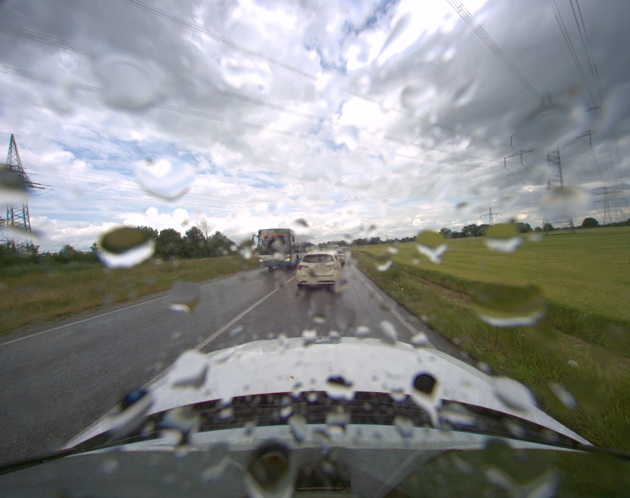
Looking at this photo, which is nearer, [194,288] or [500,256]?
[194,288]

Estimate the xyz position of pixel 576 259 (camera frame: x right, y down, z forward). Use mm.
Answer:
(20174, 878, 18463)

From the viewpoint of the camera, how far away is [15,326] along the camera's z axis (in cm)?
505

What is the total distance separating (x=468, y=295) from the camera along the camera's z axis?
10307mm

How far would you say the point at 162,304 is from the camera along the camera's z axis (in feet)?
22.9

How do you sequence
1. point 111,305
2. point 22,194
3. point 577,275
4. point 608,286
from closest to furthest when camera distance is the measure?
point 111,305
point 608,286
point 577,275
point 22,194

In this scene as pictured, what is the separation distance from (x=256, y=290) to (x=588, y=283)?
13.5 metres

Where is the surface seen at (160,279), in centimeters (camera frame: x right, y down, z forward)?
(-906, 179, 1342)

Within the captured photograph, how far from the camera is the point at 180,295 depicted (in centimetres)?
837

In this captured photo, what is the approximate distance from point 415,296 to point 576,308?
12.9ft

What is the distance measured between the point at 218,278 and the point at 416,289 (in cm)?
1033

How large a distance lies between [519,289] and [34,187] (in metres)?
79.6

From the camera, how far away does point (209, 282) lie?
38.5 ft

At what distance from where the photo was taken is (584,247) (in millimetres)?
30774

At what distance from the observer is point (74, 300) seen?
27.4ft

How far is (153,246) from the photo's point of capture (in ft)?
240

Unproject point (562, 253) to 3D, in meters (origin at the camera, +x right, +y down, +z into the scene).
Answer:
(25.91, 0.56, 25.11)

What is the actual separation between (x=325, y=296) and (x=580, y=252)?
33037mm

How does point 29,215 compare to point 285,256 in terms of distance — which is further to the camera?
point 29,215

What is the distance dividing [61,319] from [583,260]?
94.3 feet

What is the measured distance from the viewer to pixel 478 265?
18.4 m

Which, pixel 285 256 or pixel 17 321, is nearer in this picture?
pixel 17 321

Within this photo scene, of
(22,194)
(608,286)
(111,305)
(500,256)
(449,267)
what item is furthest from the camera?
(22,194)
